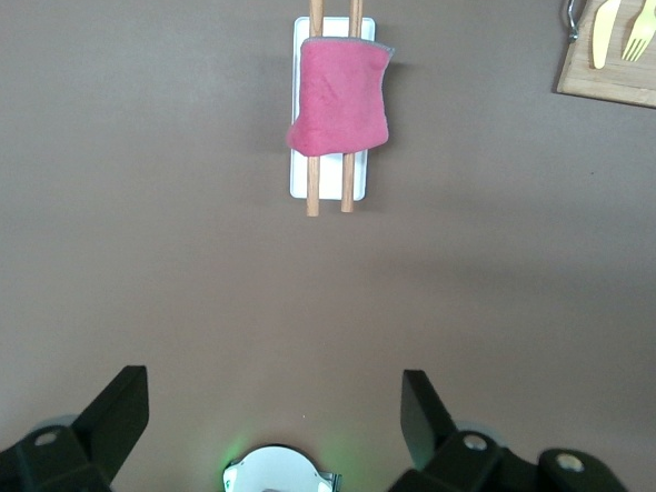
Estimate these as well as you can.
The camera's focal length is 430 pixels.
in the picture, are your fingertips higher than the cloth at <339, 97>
No.
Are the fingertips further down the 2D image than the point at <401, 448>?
No.
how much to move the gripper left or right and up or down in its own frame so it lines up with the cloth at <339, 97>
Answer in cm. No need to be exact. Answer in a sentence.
Move the gripper 5 cm to the right and 18 cm up.
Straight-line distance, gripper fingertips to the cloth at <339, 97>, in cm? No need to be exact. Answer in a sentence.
Right now, the cloth at <339, 97> is 37 cm from the gripper tips.
